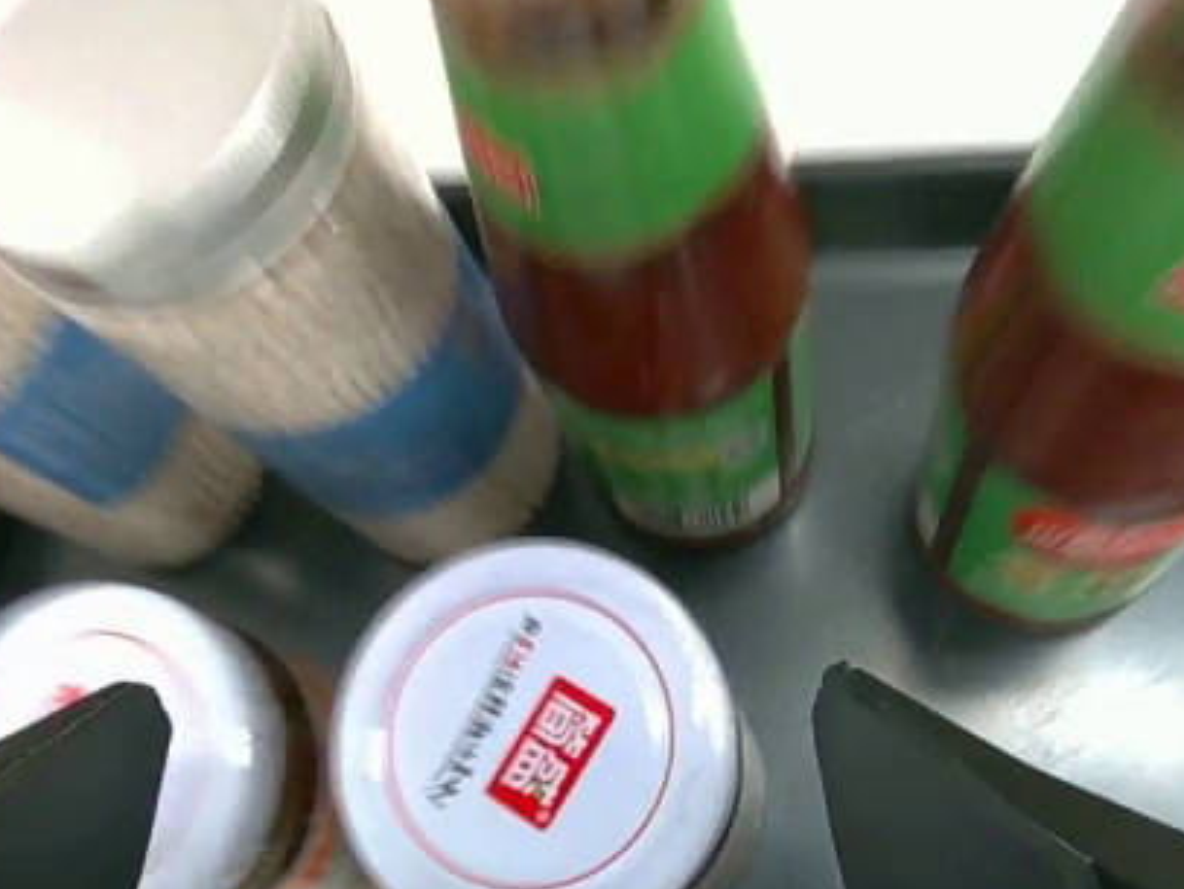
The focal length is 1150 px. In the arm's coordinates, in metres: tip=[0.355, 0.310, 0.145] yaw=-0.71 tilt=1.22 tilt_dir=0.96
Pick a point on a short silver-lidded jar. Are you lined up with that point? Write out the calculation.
Short silver-lidded jar: at (543, 744)
Going straight down, the gripper lands at: (532, 738)
Gap right in the image: about 0.001 m
Gap up in the image: about -0.002 m
Image right, in the arm's axes = (cos(yaw), sin(yaw)) = (cos(-0.71), sin(-0.71)) = (0.758, -0.652)
Image up, in the arm's axes = (-sin(yaw), cos(yaw)) = (0.652, 0.758)
Move = gap right * image right + gap up * image up = 0.001 * (0.758, -0.652) + (-0.002) * (0.652, 0.758) = (-0.001, -0.002) m
Target = tip + move = (0.355, 0.310) + (-0.001, -0.002) = (0.354, 0.308) m
Distance to move = sqrt((-0.001)^2 + (-0.002)^2) = 0.002 m
Lined up (within 0.02 m)? 0.002 < 0.02, so yes
